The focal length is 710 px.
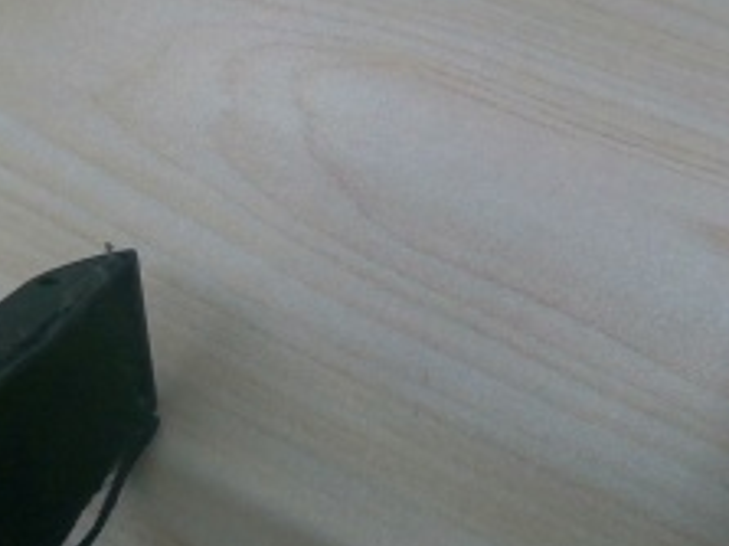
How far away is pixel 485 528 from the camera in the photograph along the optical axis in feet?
0.300

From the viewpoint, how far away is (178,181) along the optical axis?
0.380ft

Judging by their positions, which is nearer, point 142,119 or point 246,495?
point 246,495

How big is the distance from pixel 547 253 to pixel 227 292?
1.89 inches

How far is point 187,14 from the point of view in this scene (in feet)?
0.427

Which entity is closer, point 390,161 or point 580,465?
point 580,465

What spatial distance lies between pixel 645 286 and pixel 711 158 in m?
0.026

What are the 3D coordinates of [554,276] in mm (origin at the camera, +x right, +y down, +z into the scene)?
(28, 0, 104)

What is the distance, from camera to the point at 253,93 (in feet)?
0.400

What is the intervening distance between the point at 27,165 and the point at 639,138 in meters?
0.100

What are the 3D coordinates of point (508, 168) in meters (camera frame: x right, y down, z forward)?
(0.023, -0.017, 0.112)

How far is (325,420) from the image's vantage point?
99 mm

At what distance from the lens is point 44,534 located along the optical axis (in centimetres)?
6.7

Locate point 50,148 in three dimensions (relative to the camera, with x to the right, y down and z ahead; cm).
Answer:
(-5.1, -2.1, 12.1)

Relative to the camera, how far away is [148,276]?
110mm

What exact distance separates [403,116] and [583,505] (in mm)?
66

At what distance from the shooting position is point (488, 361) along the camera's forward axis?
0.328 feet

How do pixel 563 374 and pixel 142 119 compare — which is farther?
pixel 142 119

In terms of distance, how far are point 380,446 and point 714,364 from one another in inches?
1.88

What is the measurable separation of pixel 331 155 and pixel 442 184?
1.9 centimetres

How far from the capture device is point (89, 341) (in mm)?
72
